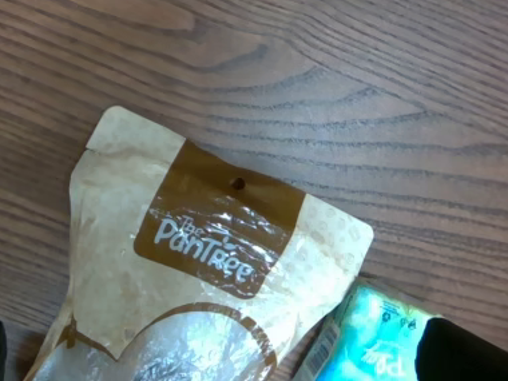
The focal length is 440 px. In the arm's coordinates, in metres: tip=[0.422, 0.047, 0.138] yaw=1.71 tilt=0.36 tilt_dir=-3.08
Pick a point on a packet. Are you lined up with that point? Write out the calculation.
Packet: at (215, 257)
Spot straight below the gripper: (198, 228)
Error right in the image: about 0.009 m
Error up in the image: about -0.014 m
Image right, in the arm's axes = (cos(yaw), sin(yaw)) = (cos(1.71), sin(1.71)) = (-0.139, 0.990)
Image up, in the arm's axes = (-sin(yaw), cos(yaw)) = (-0.990, -0.139)
Move = error right * image right + error up * image up = 0.009 * (-0.139, 0.990) + (-0.014) * (-0.990, -0.139) = (0.013, 0.011) m
Goal = tip + move = (0.422, 0.047) + (0.013, 0.011) = (0.435, 0.058) m
Length of the move = sqrt(0.013^2 + 0.011^2) = 0.017 m
Lined up (within 0.02 m)? 0.017 < 0.02, so yes
